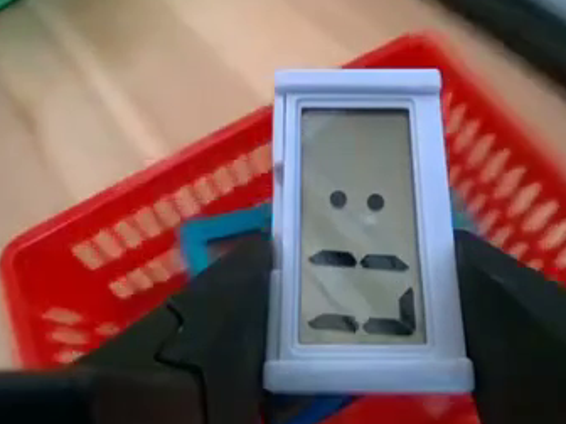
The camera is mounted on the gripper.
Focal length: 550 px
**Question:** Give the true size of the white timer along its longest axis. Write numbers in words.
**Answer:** sixty-one millimetres

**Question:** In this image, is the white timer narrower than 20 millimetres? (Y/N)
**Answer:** N

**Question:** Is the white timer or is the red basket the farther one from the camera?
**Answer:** the red basket

